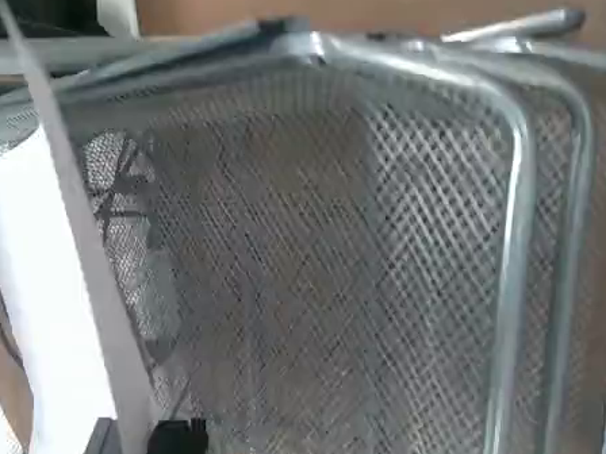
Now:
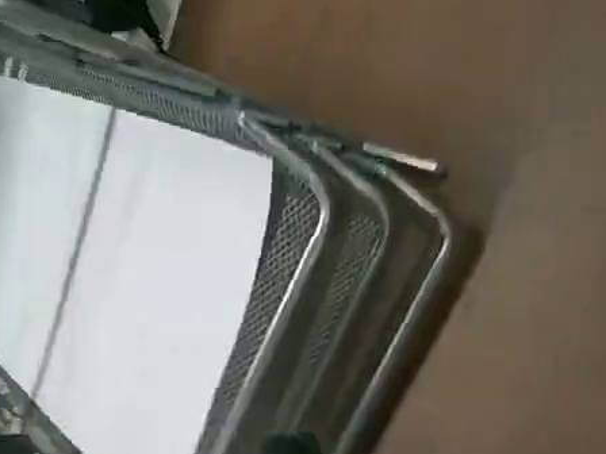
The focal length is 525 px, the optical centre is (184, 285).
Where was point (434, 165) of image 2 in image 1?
[562, 13]
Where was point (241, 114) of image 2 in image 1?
[314, 38]
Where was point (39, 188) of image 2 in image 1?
[71, 275]
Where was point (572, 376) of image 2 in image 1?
out of view
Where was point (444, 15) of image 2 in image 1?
out of view
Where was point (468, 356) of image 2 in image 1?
out of view
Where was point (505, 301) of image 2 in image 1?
out of view
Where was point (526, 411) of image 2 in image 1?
out of view
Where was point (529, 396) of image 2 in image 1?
out of view
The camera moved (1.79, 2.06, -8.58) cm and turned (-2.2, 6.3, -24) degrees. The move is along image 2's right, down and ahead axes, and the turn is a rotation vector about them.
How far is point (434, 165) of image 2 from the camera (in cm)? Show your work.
Match in image 1: (562, 13)
Lens distortion: small
With the camera's turn undone = (562, 13) rotated by (2.2, -6.3, 24) degrees = (561, 166)
Disparity in x = 561 − 434 = 127 px
Pixels from centre = 561 − 184 = 377 px
Depth = (focal length × move right − pixels from centre × move ahead) ÷ disparity = (525 × 1.79 − 377 × (-8.58)) ÷ 127 = (939.75 − (-3234.66)) ÷ 127 = 4174.41 ÷ 127 = 32.9 cm
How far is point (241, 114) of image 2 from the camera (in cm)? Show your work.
Match in image 1: (314, 38)
Lens distortion: small
With the camera's turn undone = (314, 38) rotated by (2.2, -6.3, 24) degrees = (349, 84)
Disparity in x = 349 − 241 = 108 px
Pixels from centre = 349 − 184 = 165 px
Depth = (focal length × move right − pixels from centre × move ahead) ÷ disparity = (525 × 1.79 − 165 × (-8.58)) ÷ 108 = (939.75 − (-1415.7)) ÷ 108 = 2355.45 ÷ 108 = 21.8 cm
